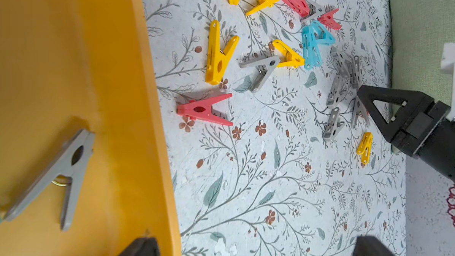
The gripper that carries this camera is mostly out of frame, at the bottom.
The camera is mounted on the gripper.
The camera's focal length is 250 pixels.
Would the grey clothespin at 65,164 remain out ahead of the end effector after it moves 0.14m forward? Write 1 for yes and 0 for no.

0

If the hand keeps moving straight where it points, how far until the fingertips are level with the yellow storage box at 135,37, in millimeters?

roughly 78mm

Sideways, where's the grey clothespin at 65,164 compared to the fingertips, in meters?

0.115m to the left

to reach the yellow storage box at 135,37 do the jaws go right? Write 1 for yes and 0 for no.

0

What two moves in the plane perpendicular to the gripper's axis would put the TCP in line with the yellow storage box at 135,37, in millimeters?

69mm to the left / 56mm up

